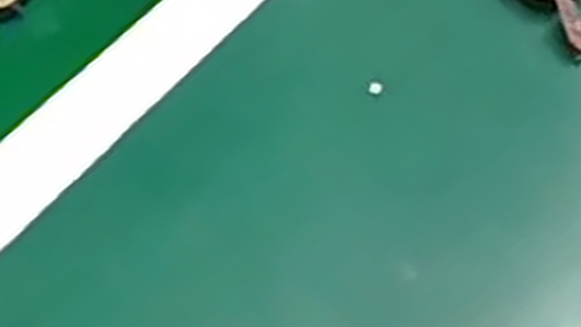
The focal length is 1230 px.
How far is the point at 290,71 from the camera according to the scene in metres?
0.58

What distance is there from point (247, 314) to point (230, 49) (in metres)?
0.13

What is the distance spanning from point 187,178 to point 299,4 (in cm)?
10.8

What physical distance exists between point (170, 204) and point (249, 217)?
35mm

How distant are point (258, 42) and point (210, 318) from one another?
0.444 feet

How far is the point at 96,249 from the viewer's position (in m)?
0.54

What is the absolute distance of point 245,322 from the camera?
0.54m

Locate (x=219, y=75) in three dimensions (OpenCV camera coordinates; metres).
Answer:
(-0.033, -0.041, 0.579)

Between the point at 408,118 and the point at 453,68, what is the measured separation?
3.7 cm

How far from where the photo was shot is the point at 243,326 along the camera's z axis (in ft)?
1.75

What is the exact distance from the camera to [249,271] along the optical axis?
541mm

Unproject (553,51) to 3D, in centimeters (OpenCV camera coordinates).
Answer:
(12.6, -5.4, 58.1)

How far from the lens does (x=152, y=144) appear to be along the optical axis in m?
0.56

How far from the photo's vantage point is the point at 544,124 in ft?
1.84

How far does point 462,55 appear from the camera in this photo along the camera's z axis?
0.58m

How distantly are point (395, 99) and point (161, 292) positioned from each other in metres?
0.14

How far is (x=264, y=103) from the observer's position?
1.878 feet

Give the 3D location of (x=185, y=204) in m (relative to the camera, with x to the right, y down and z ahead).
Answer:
(-0.046, 0.018, 0.551)
